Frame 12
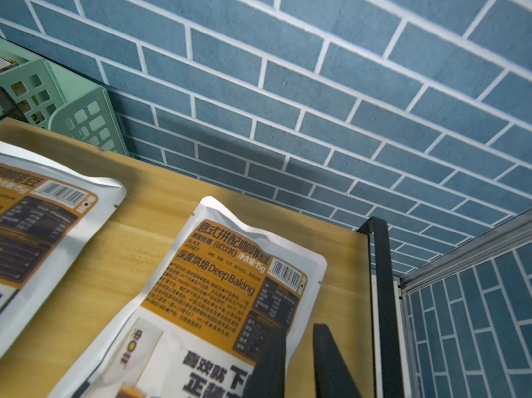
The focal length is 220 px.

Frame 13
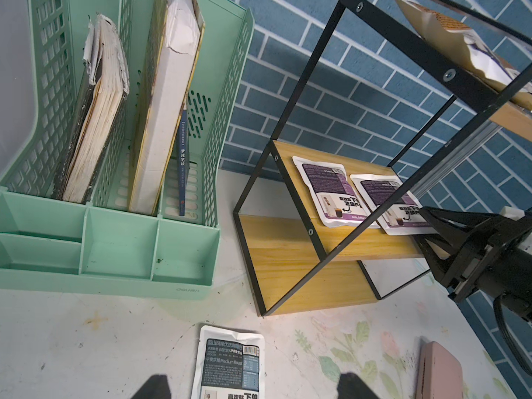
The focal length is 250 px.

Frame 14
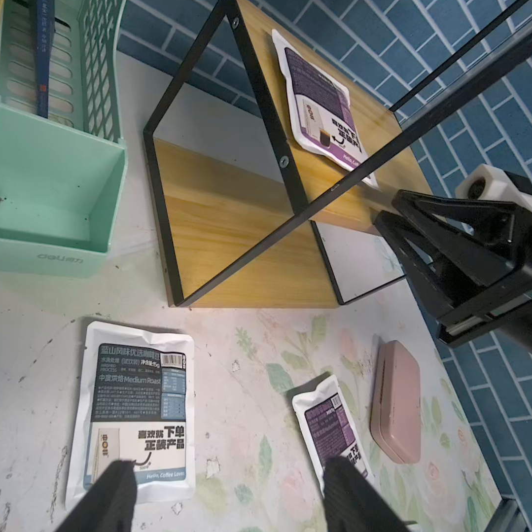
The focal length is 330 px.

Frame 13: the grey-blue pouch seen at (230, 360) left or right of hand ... Left.
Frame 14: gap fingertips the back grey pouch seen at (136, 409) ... 18.2cm.
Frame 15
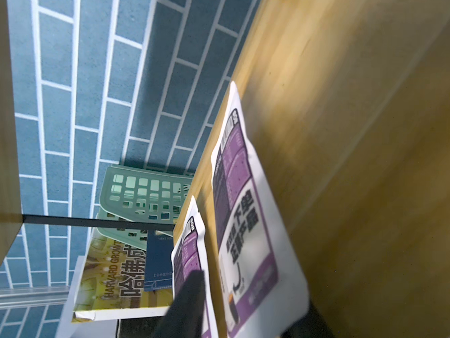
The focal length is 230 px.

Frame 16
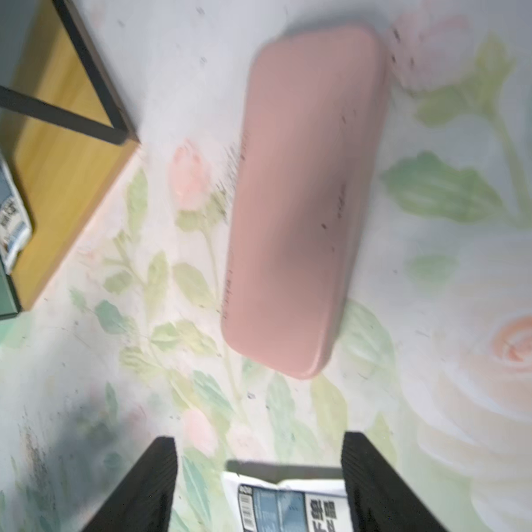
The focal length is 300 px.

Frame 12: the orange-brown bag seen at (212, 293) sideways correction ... 4.4cm left.
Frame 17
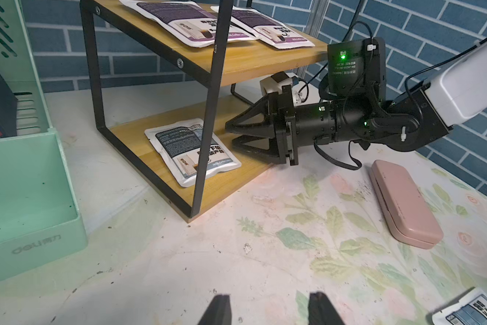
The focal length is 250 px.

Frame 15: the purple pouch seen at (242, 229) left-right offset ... 0.3cm right.
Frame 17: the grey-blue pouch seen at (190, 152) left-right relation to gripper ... Left.
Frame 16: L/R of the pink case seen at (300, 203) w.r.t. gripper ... Right.
